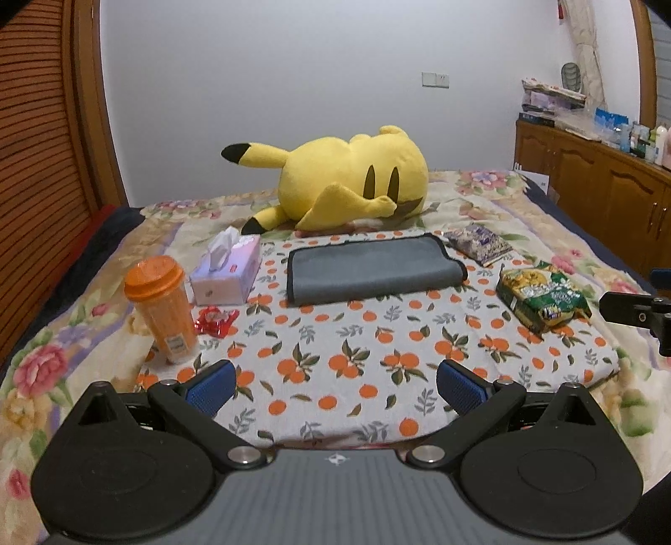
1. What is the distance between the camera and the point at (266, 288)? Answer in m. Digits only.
0.54
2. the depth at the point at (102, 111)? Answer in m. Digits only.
1.23
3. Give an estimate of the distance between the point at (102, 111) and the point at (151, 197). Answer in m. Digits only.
0.69
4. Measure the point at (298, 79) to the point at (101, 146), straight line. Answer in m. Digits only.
1.23
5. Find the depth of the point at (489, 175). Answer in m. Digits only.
1.06
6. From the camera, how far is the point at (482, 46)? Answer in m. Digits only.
1.32
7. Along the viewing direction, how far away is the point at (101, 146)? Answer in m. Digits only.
1.29
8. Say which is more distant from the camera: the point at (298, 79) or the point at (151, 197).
point at (151, 197)
